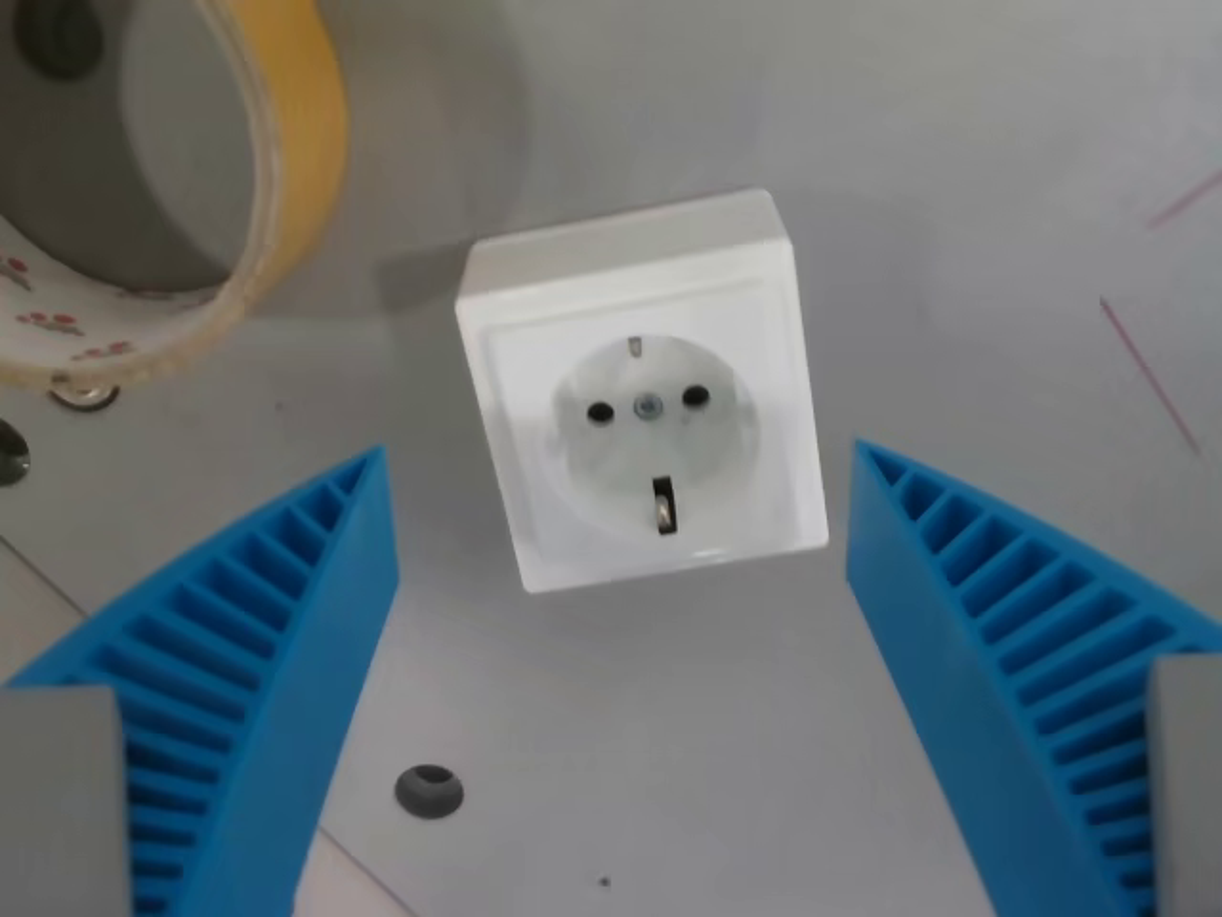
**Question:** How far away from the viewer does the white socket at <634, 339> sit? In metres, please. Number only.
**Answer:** 0.211

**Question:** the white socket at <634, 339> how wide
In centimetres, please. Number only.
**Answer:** 6.0

